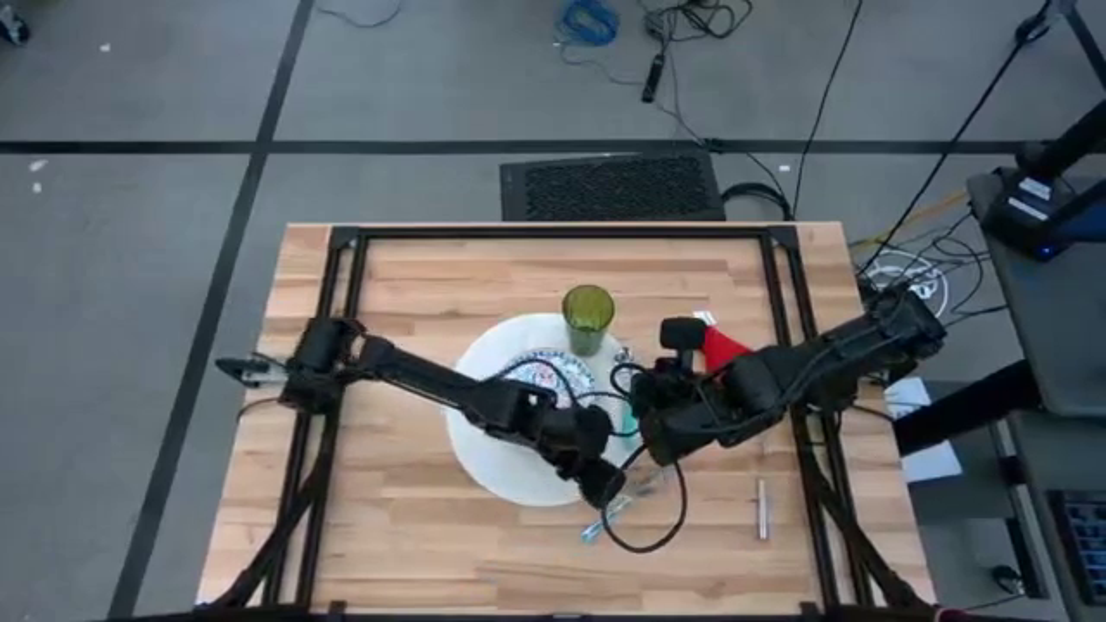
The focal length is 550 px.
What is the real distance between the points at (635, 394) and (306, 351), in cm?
41.1
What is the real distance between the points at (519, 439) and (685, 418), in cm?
22.8
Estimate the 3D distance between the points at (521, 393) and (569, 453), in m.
0.132
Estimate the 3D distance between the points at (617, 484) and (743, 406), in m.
0.260
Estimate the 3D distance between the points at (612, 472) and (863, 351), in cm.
35.7
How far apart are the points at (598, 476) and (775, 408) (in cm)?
30.2
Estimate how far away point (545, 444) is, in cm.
77.1
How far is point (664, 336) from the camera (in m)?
0.726
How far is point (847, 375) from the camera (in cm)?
82.7
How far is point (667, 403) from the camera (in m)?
0.691
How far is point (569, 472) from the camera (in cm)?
81.1
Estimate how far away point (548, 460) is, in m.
0.790
